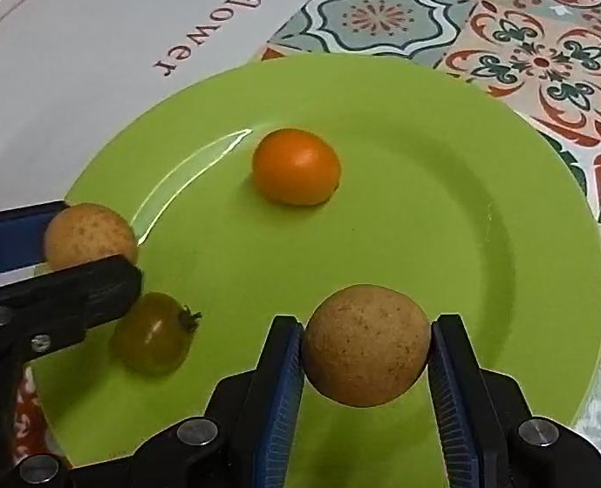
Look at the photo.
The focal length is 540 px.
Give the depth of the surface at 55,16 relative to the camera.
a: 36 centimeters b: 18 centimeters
a
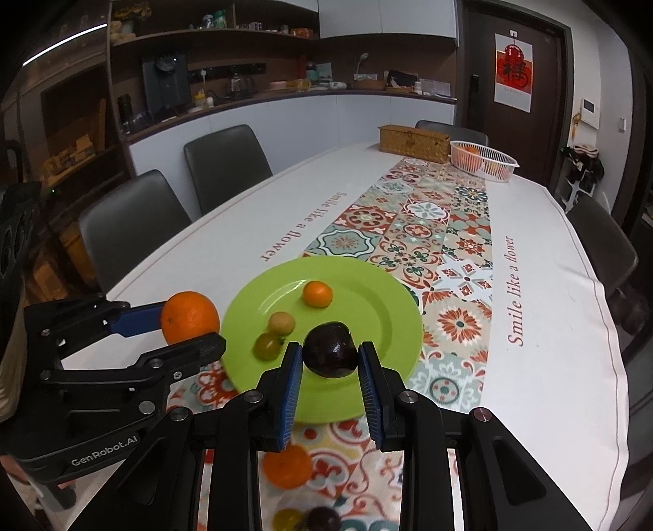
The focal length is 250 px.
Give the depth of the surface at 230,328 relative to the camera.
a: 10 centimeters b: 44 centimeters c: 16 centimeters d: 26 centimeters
d
